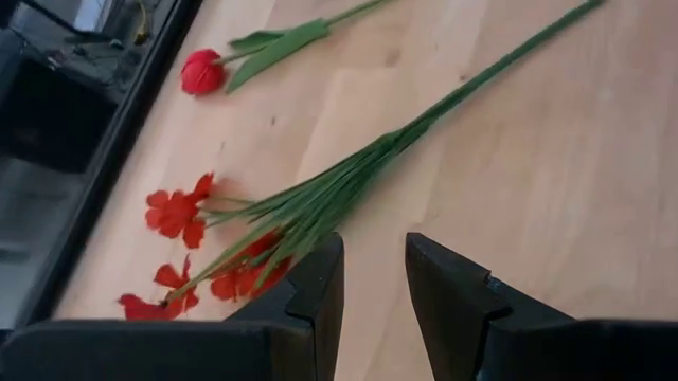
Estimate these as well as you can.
Question: Given 4 inches, is the point at (450, 160) nearer the camera than that?
(a) No (b) Yes
Answer: a

Question: Which object lies further away from the lens, the point at (134, 229) or the point at (623, 159)?
(a) the point at (134, 229) (b) the point at (623, 159)
Answer: a

Question: Which one is deeper in the image, the point at (116, 221) or the point at (478, 185)?
(a) the point at (116, 221) (b) the point at (478, 185)
Answer: a

Question: Of the point at (48, 68) and the point at (649, 305), which one is farther from the camera?
(a) the point at (649, 305) (b) the point at (48, 68)
Answer: b

Question: The point at (623, 159) and the point at (134, 229): distance?
(a) 28.6 inches (b) 13.6 inches
Answer: b

Question: distance the point at (450, 160) and the point at (116, 221)
(a) 6.5 inches (b) 11.8 inches
Answer: b

